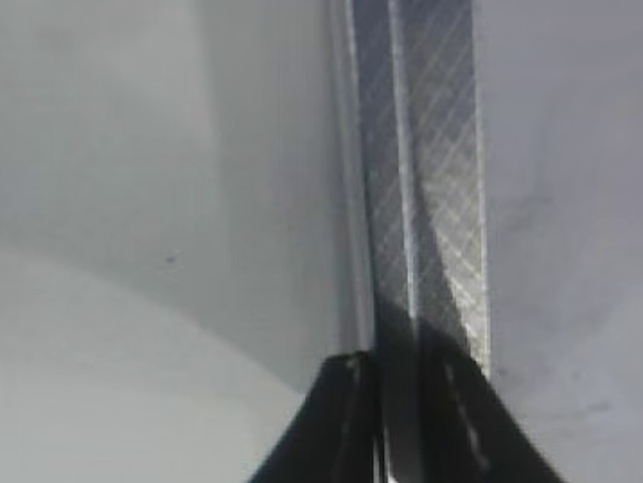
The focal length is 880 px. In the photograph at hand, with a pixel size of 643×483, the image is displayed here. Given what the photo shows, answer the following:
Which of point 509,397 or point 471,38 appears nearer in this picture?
point 471,38

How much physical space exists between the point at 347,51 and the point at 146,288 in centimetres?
4.0

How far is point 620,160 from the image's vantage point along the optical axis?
0.371 feet

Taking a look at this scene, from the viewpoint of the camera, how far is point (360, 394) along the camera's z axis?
0.343 ft

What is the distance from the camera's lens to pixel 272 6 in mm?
104

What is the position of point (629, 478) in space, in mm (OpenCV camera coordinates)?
(47, 36, 134)

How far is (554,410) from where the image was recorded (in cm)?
12.6

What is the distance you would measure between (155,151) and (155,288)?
1.8 cm

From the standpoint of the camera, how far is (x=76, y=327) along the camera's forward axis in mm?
116

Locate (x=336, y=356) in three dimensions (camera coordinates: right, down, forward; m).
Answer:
(0.002, 0.015, 0.117)

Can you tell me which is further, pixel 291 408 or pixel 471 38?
pixel 291 408

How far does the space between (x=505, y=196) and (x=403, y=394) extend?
0.029 metres

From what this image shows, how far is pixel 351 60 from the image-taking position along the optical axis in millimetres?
105

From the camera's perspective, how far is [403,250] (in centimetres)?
11.3

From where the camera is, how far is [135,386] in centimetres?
12.1

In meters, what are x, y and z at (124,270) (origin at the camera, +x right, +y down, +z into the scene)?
(-0.025, 0.004, 0.115)

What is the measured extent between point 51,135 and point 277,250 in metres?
0.031

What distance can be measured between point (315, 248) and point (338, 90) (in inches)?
0.86

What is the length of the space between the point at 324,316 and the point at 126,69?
0.137ft

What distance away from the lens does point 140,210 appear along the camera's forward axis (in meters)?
0.112
